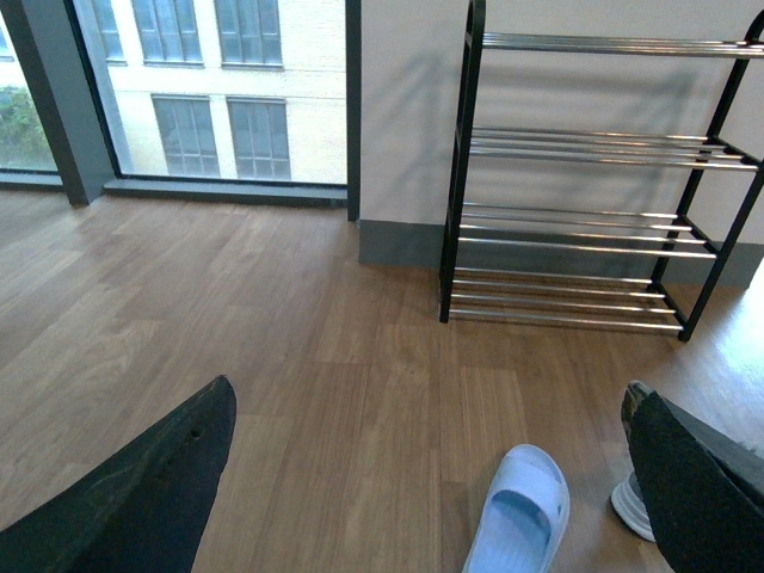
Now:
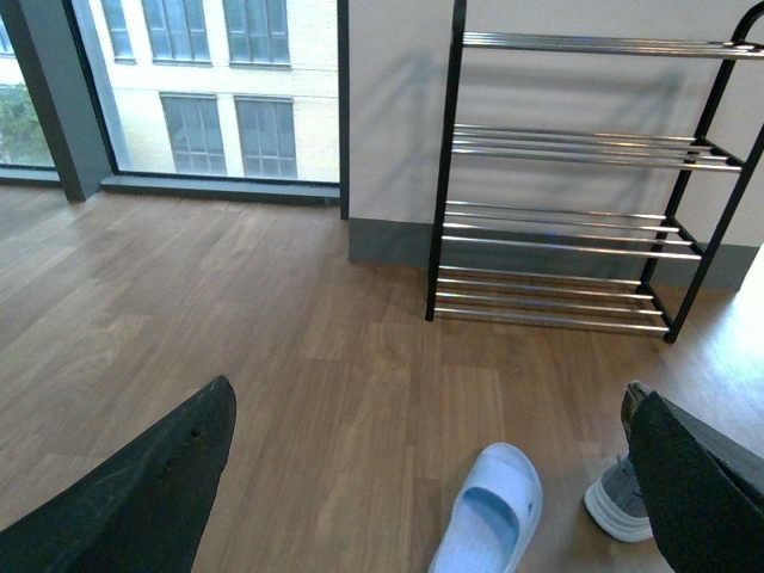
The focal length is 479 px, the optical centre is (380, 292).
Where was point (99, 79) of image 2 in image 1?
[101, 81]
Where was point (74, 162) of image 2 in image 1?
[78, 166]
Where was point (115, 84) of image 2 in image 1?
[115, 86]
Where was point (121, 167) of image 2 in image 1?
[123, 171]
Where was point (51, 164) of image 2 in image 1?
[54, 168]
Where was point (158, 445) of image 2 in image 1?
on the gripper
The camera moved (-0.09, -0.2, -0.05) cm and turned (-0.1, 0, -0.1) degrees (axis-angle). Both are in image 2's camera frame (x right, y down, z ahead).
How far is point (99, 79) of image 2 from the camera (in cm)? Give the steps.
Match in image 1: (101, 81)
Lens distortion: small
With the camera's turn undone = (101, 81) rotated by (0.1, 0, 0.1) degrees = (101, 80)
Shift in x = 101 − 99 = 2 px, too small to triangulate
Depth by eye ≈ 157.8 cm
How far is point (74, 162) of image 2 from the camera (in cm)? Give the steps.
Match in image 1: (78, 166)
Lens distortion: small
With the camera's turn undone = (78, 166) rotated by (0.1, 0, 0.1) degrees = (78, 165)
Shift in x = 78 − 74 = 4 px, too small to triangulate
Depth by eye ≈ 154.9 cm
